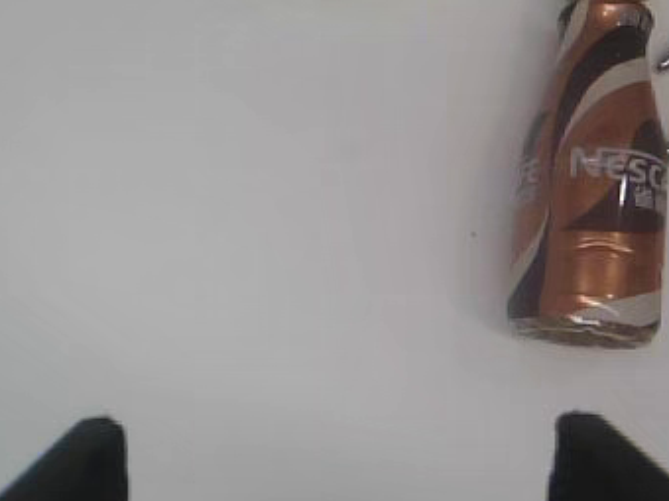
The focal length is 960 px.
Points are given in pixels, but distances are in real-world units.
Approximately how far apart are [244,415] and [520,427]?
113 mm

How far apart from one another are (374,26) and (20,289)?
0.190 m

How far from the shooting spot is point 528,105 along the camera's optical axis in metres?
0.423

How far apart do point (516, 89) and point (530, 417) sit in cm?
14.1

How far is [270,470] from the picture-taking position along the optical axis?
0.394 m

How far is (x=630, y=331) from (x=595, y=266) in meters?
0.027

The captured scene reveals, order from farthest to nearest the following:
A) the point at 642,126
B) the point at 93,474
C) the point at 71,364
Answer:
the point at 71,364, the point at 642,126, the point at 93,474

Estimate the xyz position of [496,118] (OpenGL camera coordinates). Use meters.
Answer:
(0.071, 0.057, -0.422)

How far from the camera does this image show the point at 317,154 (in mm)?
417

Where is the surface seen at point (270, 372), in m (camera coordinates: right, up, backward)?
(-0.026, -0.050, -0.401)

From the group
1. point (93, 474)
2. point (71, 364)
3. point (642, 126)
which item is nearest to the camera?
point (93, 474)

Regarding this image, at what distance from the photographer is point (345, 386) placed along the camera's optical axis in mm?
400

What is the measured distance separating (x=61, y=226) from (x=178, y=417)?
9.5 cm

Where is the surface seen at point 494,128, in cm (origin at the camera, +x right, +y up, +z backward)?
(7.0, 5.3, -42.1)

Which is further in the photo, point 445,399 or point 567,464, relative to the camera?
point 445,399

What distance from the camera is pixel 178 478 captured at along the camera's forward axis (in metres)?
0.393

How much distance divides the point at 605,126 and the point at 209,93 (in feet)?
0.549

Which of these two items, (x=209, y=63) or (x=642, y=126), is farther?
(x=209, y=63)

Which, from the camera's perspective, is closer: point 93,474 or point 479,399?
point 93,474

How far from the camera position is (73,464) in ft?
0.337

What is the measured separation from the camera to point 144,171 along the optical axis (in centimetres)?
41.4

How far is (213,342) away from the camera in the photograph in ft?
1.320

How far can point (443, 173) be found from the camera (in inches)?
16.41
